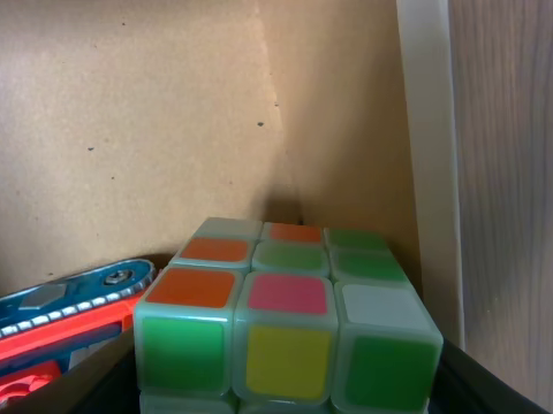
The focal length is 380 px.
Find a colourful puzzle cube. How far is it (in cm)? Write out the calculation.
Position in the image: (285, 311)
Opposite edges: (236, 336), (335, 341)
Apparent span = √((335 − 236)² + (341 − 336)²) = 99 px
True span ≈ 1.7 cm
Distance = focal length × true span ÷ apparent span = 380 × 1.7 ÷ 99 = 6.5 cm
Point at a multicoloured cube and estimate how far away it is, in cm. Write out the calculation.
Position in the image: (184, 308)
Opposite edges: (134, 328), (231, 334)
Apparent span = √((231 − 134)² + (334 − 328)²) = 97 px
True span ≈ 1.7 cm
Distance = focal length × true span ÷ apparent span = 380 × 1.7 ÷ 97 = 6.7 cm
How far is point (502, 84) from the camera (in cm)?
20.9
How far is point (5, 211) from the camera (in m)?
0.144
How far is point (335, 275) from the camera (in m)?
0.079
